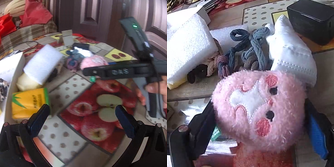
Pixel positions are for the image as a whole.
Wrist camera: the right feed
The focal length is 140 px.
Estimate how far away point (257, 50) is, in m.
0.133
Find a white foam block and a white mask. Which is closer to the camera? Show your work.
White foam block: pixel (186, 48), depth: about 14.6 cm
White mask: pixel (290, 51), depth: about 11.9 cm
Depths: 11.9 < 14.6
Closer: white mask
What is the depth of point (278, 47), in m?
0.123
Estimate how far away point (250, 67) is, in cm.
12.9
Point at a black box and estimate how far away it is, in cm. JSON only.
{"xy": [313, 21], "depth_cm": 14.9}
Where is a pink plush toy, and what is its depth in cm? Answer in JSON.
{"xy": [258, 107], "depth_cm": 8.6}
